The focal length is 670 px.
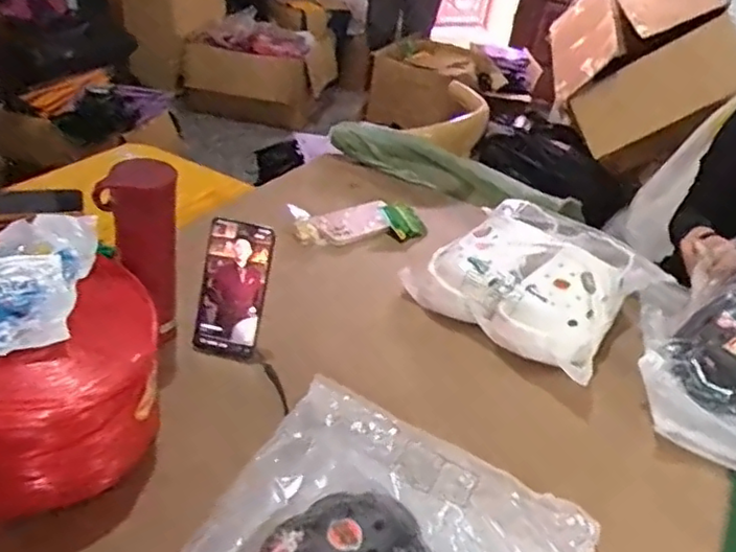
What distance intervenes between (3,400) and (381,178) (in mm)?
962

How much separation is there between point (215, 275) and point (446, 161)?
748 millimetres

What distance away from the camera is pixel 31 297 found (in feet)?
1.980

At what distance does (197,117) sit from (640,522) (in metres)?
2.355

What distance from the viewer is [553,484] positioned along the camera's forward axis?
29.31 inches

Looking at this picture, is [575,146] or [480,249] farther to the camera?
[575,146]

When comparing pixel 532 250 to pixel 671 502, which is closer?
pixel 671 502

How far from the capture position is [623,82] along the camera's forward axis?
247.9cm

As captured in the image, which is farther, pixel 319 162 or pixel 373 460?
pixel 319 162

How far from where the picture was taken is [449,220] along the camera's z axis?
1134mm

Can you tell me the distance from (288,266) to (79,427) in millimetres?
433

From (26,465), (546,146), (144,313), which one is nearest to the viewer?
(26,465)

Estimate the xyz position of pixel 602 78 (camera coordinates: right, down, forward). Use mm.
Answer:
(860, -722, 2495)

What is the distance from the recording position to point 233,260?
76.4 centimetres

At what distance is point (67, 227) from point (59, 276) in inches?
2.86

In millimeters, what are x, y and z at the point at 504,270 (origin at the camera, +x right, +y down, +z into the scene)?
(185, -8, 922)

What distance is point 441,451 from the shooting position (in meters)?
0.704

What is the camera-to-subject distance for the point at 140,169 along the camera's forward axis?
68.0 cm

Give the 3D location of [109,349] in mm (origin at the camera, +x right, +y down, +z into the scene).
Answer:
(-227, 65, 585)

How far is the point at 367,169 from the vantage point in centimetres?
137.4

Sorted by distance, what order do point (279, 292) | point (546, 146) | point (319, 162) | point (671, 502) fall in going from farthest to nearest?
point (546, 146) → point (319, 162) → point (279, 292) → point (671, 502)

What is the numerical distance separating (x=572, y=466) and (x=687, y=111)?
209.3 cm

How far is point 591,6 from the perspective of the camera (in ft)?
8.652
